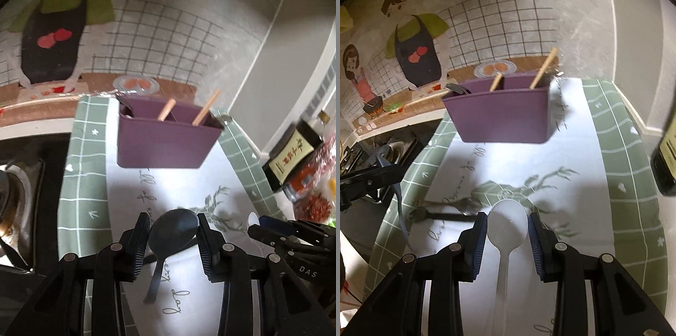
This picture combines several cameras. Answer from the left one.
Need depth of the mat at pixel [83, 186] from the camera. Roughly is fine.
approximately 23 cm
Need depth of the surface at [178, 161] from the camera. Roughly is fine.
approximately 31 cm
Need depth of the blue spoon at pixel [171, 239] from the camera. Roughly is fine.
approximately 10 cm
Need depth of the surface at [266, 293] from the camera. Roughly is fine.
approximately 4 cm
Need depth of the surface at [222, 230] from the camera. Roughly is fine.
approximately 26 cm
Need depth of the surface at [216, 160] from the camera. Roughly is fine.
approximately 39 cm
